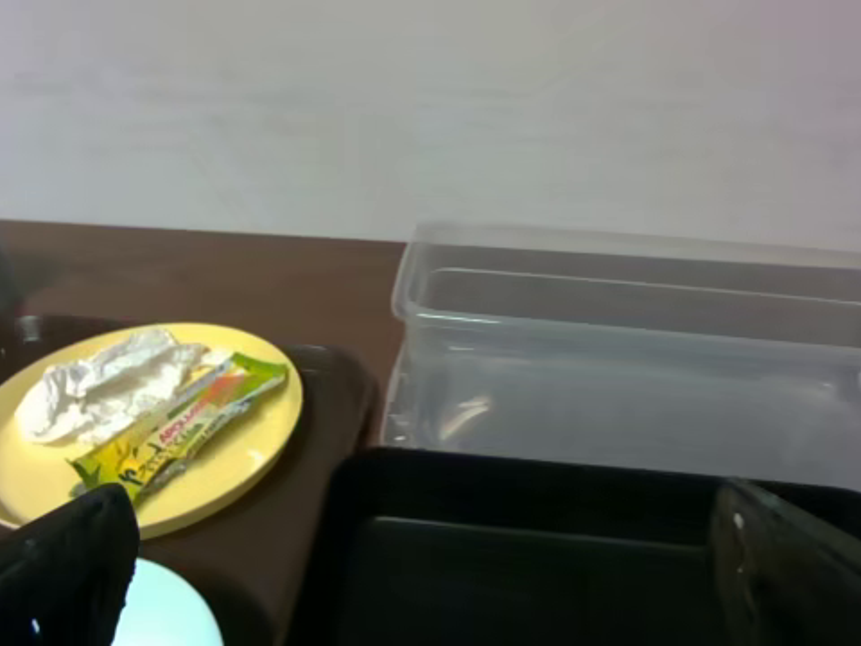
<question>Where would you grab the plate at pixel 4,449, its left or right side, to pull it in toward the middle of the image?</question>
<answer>right</answer>
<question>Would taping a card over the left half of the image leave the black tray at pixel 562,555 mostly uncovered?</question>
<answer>yes</answer>
